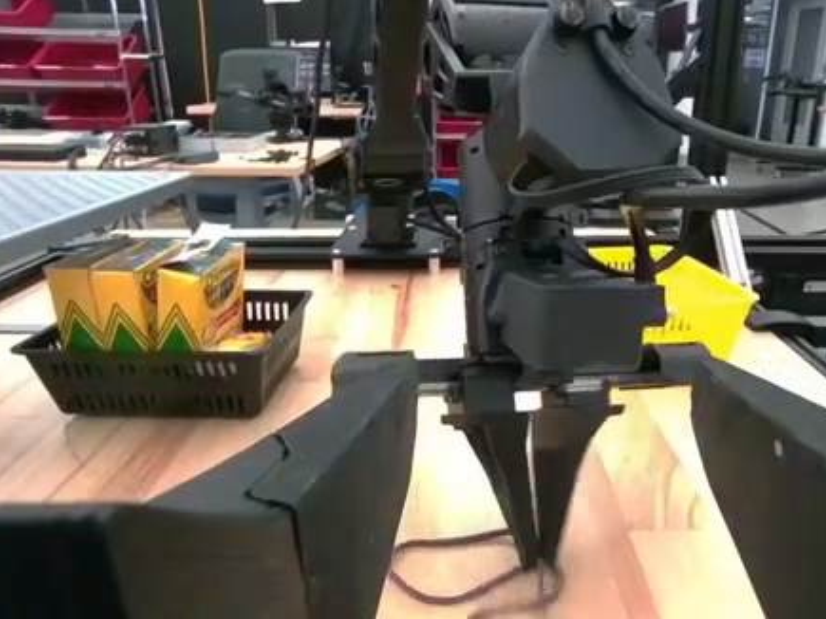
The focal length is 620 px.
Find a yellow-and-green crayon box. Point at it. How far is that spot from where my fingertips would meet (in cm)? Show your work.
Where the fingertips would meet: at (559, 390), depth ≈ 11.0 cm
Yellow-and-green crayon box: at (200, 280), depth ≈ 37.3 cm
Ahead = object depth − fingertip depth = 37.3 − 11.0 = 26.3 cm
Right of the fingertips ≈ -19.4 cm
Down from the fingertips ≈ -2.1 cm
Distance = √(ahead² + right² + down²) = √(26.3² + (-19.4)² + (-2.1)²) = 32.7 cm
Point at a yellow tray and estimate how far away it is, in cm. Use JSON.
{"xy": [711, 302], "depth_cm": 46.4}
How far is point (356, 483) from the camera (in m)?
0.075
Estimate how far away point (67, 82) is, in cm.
366.1
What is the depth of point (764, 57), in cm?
454.0
